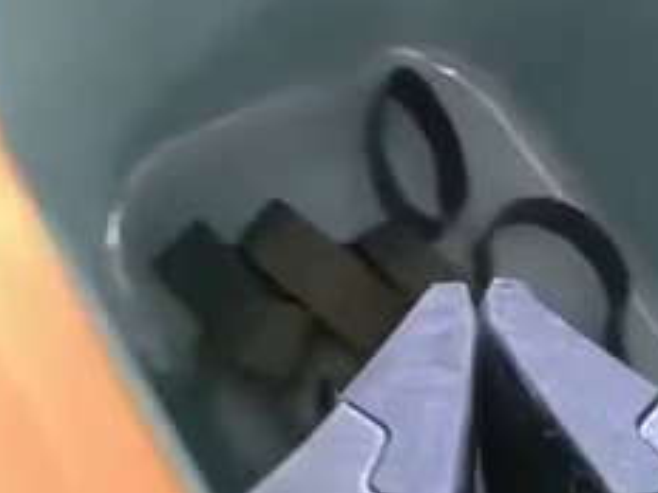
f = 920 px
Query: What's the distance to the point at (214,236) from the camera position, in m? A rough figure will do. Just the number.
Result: 0.26
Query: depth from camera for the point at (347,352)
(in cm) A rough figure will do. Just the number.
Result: 26
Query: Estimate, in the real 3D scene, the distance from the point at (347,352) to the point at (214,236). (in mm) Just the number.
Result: 50
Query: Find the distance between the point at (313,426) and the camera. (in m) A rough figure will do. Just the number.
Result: 0.25
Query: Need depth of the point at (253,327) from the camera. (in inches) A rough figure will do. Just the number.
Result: 10
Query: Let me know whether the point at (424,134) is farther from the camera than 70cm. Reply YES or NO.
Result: NO.
